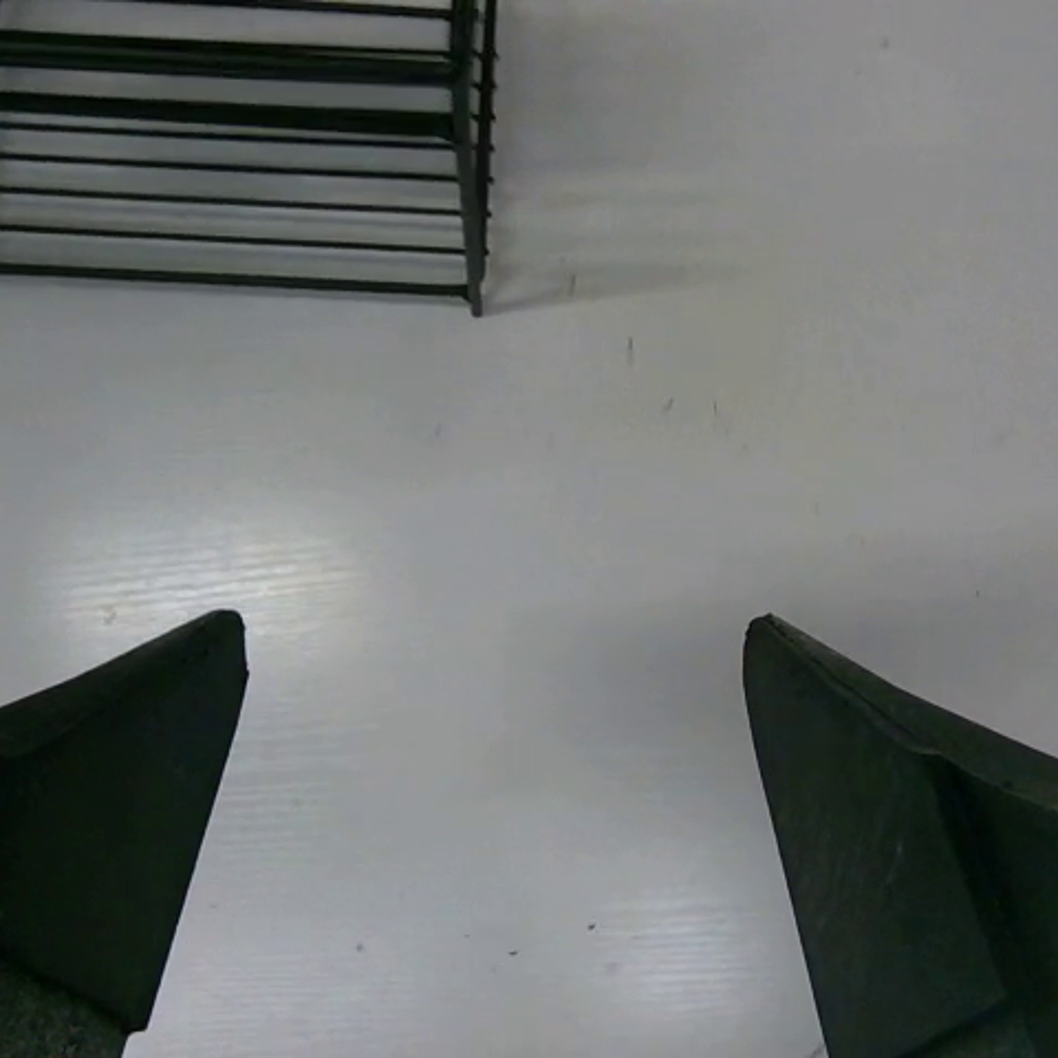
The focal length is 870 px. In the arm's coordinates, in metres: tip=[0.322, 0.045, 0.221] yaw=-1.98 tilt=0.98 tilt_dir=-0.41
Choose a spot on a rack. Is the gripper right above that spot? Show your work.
Rack: pixel (287, 144)
Where the gripper would land: (511, 627)
Offset right in the image ≈ -0.098 m
Offset up in the image ≈ 0.203 m
Image right, in the arm's axes = (cos(yaw), sin(yaw)) = (cos(-1.98), sin(-1.98)) = (-0.398, -0.917)
Image up, in the arm's axes = (-sin(yaw), cos(yaw)) = (0.917, -0.398)
Move = offset right · image right + offset up · image up = -0.098 · (-0.398, -0.917) + 0.203 · (0.917, -0.398) = (0.225, 0.009) m
New position = tip + move = (0.322, 0.045) + (0.225, 0.009) = (0.547, 0.054) m
Distance to move = √(0.225² + 0.009²) = 0.225 m
Lined up (within 0.02 m)? 0.225 ≥ 0.02, so no
